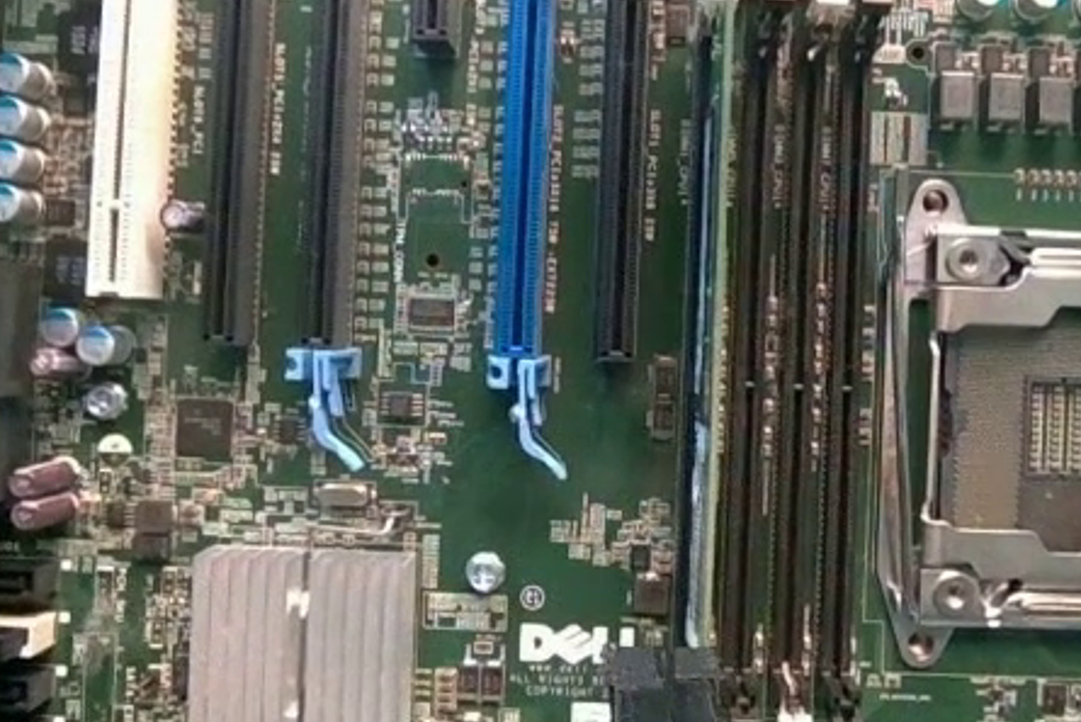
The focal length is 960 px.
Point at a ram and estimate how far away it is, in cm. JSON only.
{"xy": [698, 346], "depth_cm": 19.8}
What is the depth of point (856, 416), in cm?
20.2
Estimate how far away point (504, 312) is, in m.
0.197
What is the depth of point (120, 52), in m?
0.193
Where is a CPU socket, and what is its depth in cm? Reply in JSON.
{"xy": [1057, 416], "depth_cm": 20.4}
